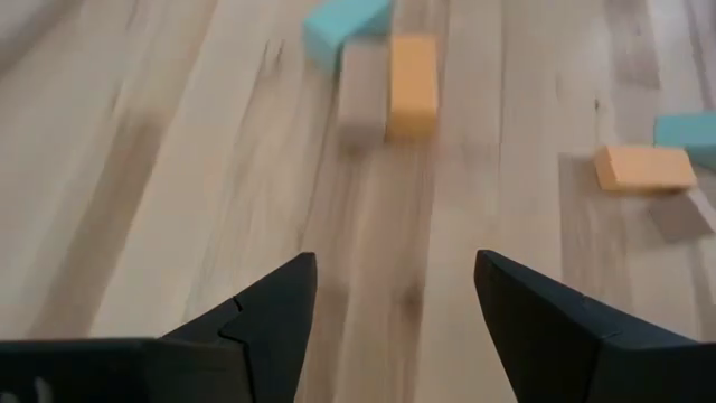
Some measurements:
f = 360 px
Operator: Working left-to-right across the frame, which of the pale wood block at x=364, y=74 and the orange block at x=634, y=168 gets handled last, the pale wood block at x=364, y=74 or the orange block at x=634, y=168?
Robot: The orange block.
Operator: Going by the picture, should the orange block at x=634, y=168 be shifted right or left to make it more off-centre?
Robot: Right.
